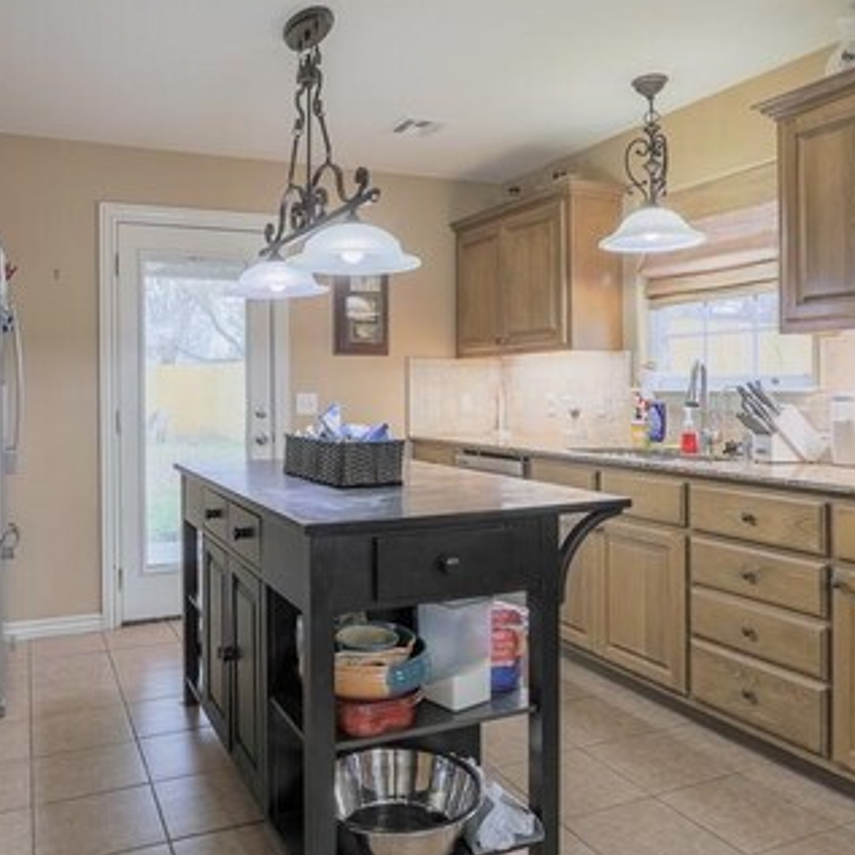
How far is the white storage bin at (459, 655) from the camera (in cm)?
202.5
